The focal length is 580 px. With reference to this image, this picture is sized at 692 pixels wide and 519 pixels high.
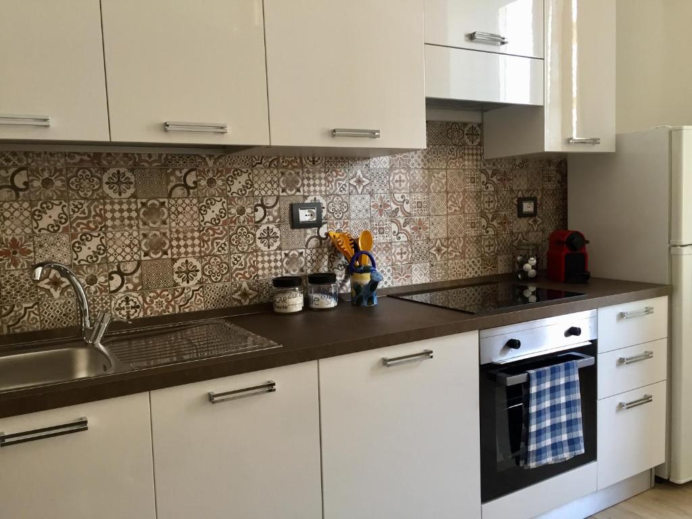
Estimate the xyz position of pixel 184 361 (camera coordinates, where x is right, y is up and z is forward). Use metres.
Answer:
(-0.40, -0.25, 1.42)

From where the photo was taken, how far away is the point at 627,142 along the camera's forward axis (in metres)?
2.51

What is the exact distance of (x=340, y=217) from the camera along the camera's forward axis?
227 cm

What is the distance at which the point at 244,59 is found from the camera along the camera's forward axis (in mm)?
1679

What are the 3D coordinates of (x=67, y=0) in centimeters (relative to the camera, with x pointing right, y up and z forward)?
(-69, 64, 144)

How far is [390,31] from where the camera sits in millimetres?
1924

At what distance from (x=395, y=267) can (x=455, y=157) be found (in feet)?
1.87

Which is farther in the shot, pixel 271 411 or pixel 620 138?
pixel 620 138

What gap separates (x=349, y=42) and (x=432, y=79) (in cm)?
37

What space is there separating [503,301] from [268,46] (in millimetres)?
1195

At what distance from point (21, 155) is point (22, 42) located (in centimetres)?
42

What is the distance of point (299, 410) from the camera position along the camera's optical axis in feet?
5.07

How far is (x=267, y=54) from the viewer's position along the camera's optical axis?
1715 millimetres

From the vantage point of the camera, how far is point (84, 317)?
1.65 meters

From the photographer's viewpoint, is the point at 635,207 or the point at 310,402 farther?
the point at 635,207

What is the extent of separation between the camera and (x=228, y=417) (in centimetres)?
144

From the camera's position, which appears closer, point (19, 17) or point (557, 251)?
point (19, 17)

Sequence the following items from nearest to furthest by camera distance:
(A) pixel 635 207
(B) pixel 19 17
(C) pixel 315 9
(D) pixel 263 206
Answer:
(B) pixel 19 17
(C) pixel 315 9
(D) pixel 263 206
(A) pixel 635 207

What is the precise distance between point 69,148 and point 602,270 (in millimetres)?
2265

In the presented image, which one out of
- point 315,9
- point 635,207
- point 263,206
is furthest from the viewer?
point 635,207

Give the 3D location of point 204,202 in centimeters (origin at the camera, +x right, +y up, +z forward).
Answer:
(-49, 20, 199)

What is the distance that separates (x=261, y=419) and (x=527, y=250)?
5.59ft

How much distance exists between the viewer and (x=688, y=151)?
2.31m
